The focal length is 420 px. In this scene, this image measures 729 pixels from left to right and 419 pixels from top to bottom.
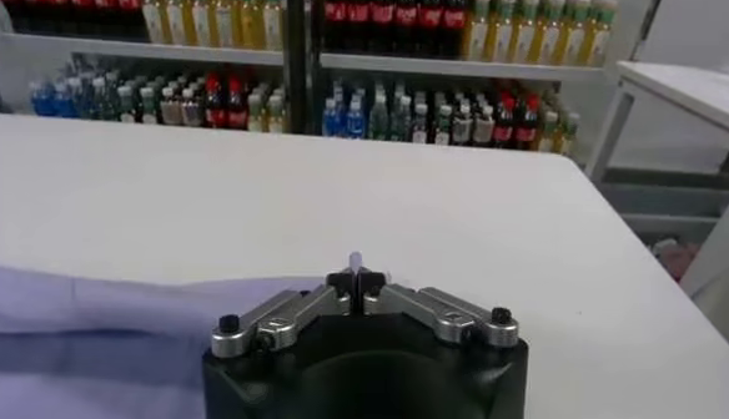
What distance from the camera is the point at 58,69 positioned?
150.7 cm

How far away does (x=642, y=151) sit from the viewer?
2.11 meters

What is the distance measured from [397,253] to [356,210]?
7.8 centimetres

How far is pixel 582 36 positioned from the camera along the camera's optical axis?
4.064 feet

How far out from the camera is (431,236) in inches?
15.91

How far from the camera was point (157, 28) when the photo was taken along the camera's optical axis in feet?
4.18

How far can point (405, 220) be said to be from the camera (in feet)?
1.39

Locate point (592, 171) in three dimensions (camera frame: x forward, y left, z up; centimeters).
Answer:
(124.0, -68.7, 11.4)

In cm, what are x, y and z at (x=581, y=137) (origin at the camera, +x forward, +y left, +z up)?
(146.3, -77.0, 25.5)

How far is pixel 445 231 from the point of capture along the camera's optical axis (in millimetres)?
413

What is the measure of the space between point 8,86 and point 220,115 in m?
0.68

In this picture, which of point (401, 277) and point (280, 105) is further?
point (280, 105)

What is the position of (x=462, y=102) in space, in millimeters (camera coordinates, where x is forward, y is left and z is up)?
(1403, -332, 360)

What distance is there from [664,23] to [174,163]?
6.828 feet

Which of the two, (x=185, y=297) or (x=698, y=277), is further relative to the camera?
(x=698, y=277)

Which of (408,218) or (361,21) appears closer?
(408,218)

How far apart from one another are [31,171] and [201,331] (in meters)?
0.34

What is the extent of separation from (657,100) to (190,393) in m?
1.14

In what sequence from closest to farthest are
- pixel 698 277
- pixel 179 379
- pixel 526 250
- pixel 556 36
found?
pixel 179 379, pixel 526 250, pixel 698 277, pixel 556 36

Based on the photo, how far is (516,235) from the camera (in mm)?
414

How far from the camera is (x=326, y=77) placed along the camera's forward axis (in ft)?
4.83

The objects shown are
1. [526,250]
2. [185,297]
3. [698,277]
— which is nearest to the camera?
[185,297]

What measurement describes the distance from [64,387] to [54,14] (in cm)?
146.0
